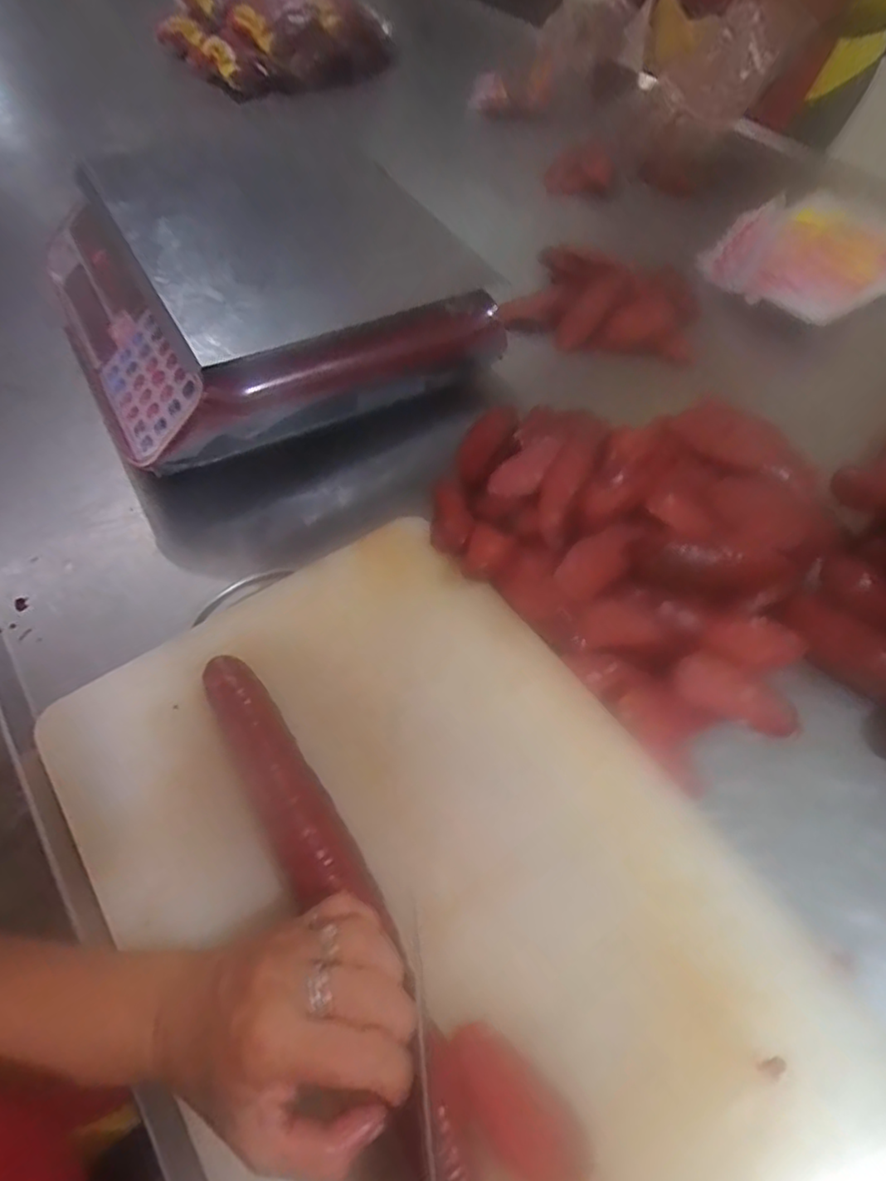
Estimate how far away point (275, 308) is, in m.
0.540
